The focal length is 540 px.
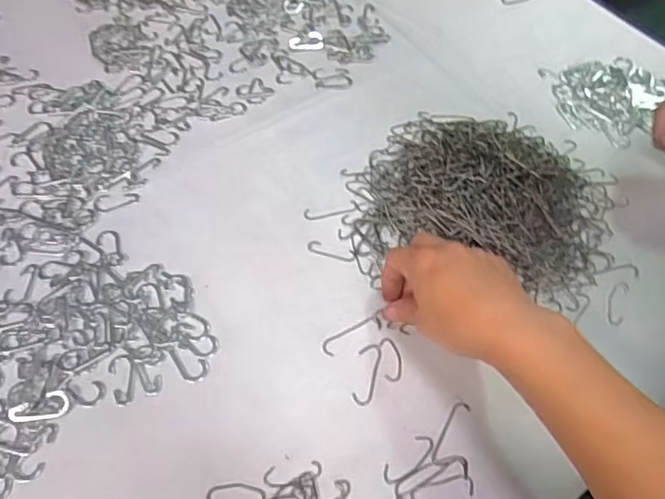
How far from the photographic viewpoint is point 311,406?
1.222 ft

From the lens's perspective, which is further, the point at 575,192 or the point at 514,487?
the point at 575,192

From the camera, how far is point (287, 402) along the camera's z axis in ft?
1.222

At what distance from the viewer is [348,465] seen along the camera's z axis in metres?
0.353

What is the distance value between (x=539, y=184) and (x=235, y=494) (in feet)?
1.085

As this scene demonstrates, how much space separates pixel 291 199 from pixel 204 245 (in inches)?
3.30

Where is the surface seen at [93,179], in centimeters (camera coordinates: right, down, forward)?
(-20.5, -6.0, 46.5)

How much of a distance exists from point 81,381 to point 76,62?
1.106 feet

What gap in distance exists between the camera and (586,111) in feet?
1.768

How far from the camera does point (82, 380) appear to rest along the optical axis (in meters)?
0.374

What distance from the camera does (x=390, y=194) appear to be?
0.465 m

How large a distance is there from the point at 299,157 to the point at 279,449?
25.4 cm

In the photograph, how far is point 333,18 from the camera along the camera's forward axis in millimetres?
599

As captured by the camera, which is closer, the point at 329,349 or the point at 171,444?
the point at 171,444

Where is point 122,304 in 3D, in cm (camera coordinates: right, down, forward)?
(-15.7, 4.1, 40.5)

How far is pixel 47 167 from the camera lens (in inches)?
18.50

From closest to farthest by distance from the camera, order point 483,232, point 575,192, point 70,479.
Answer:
point 70,479, point 483,232, point 575,192

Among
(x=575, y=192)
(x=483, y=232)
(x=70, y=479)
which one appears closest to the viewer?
(x=70, y=479)

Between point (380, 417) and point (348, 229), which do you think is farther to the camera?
point (348, 229)

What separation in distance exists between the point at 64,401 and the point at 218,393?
0.103m

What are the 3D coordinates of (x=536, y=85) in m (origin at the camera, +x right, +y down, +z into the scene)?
(0.209, -0.168, 0.558)

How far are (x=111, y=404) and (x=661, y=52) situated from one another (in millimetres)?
630

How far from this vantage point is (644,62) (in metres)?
0.575
